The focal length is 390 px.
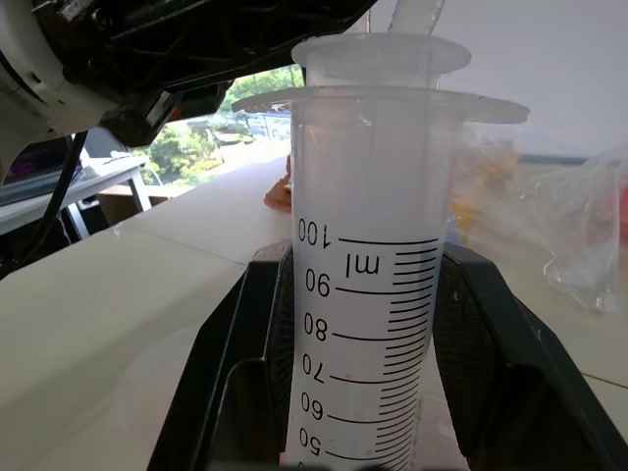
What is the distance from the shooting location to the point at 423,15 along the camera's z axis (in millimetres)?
74

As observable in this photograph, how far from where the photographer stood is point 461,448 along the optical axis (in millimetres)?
71

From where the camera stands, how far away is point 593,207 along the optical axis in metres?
0.351

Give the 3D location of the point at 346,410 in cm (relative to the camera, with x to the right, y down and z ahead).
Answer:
(0.9, 4.0, 8.7)

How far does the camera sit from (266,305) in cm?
6.9

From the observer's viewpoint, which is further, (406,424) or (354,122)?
(406,424)

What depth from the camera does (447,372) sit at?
7.6 centimetres

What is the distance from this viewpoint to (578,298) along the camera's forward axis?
300 millimetres

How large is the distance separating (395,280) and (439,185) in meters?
0.021

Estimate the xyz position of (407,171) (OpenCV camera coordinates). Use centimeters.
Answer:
(1.9, -1.2, 7.3)

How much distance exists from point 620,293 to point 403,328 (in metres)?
0.309

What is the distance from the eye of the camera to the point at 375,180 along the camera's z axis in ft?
0.239

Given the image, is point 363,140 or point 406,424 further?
point 406,424

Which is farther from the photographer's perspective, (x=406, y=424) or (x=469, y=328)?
(x=406, y=424)

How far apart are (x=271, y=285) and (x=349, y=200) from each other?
0.072 feet

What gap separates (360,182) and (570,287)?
1.043ft

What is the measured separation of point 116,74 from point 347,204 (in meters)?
0.085

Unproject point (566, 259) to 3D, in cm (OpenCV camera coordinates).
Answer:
(22.4, 2.1, 33.2)

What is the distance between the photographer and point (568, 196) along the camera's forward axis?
36.9 cm

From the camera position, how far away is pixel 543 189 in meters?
0.359

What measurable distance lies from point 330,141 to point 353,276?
2.7cm
